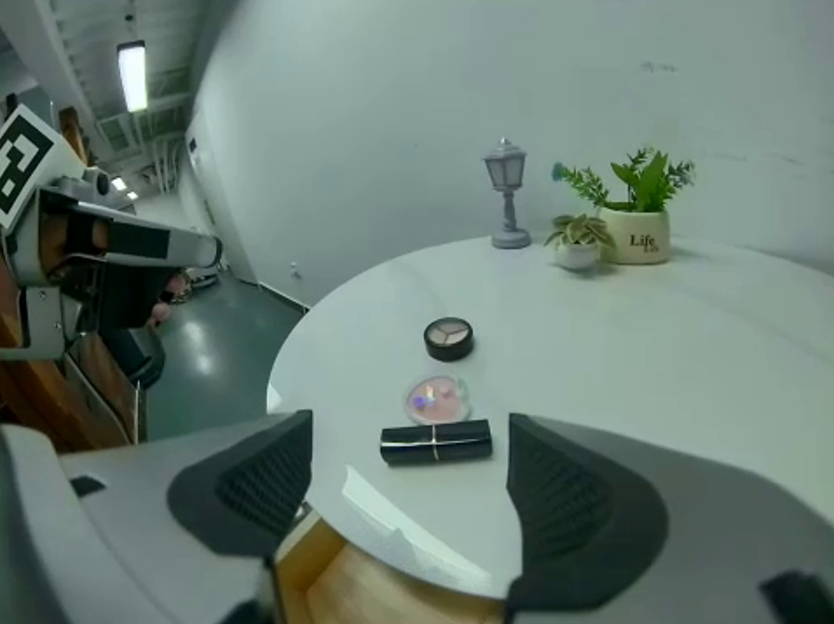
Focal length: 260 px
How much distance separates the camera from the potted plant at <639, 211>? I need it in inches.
12.4 in
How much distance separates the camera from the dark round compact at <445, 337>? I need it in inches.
10.0 in
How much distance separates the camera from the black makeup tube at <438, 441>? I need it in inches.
6.2 in
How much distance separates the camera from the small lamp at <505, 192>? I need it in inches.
17.7 in
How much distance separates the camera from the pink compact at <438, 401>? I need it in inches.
8.1 in
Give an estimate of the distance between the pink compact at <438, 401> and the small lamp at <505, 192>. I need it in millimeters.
392 mm
